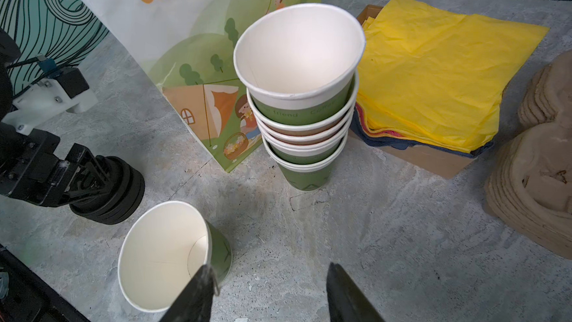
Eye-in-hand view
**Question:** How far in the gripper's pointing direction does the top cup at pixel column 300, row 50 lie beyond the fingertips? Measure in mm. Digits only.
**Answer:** 140

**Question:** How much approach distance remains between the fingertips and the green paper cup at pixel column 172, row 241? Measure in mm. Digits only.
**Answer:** 130

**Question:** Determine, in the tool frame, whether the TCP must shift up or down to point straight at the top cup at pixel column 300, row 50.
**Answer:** up

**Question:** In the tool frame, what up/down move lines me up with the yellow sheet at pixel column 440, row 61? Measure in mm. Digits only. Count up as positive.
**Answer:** 56

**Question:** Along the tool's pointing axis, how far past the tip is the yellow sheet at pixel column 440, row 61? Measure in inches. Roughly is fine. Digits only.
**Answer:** 11

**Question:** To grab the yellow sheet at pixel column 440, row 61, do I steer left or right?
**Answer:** right

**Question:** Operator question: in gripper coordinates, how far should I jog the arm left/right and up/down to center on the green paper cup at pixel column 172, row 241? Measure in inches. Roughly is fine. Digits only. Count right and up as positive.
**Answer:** [-5, -5]

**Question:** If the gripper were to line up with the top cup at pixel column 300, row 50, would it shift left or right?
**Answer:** right

